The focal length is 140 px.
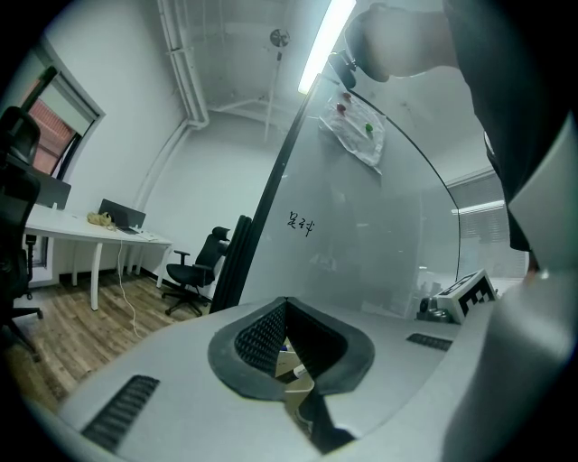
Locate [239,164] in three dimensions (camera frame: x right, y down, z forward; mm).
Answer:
(-788, -1092, 2043)

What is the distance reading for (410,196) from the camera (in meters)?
0.340

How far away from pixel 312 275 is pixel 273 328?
16.2cm

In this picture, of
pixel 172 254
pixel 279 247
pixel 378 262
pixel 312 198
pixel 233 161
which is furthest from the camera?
pixel 233 161

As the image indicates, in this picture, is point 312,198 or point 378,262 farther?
point 378,262

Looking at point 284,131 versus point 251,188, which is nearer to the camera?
point 251,188

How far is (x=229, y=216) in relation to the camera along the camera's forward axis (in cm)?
196.0

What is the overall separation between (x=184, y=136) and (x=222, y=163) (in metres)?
1.012

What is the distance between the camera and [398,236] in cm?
30.5

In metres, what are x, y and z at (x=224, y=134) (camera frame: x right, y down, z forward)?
(-1.127, -1.715, 2.002)

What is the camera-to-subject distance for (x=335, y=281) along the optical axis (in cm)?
24.5

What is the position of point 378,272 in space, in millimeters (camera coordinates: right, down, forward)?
(213, 99, 277)

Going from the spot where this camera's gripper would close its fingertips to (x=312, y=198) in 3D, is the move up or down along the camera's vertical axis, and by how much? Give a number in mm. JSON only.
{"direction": "up", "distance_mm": 114}

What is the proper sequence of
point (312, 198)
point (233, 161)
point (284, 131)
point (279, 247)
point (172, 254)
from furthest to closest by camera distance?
point (284, 131) > point (233, 161) > point (172, 254) > point (312, 198) > point (279, 247)

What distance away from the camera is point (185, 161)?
181.5 centimetres

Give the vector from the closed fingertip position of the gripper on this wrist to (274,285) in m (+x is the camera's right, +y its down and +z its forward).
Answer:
(-0.031, 0.037, 0.106)

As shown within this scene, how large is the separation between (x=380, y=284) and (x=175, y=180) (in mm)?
2689

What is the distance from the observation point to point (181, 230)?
1751 millimetres

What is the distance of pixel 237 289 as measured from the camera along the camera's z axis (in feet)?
0.648

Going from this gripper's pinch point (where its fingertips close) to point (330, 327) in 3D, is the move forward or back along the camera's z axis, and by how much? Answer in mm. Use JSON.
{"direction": "back", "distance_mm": 47}

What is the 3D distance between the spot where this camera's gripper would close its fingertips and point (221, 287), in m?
0.132

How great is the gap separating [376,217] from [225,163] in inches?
92.66

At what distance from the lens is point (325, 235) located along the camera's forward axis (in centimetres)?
24.6

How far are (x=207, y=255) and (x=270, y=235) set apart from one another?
183.0cm

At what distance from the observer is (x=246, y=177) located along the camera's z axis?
6.748 feet

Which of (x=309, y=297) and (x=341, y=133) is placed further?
(x=341, y=133)

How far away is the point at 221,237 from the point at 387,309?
192.8cm
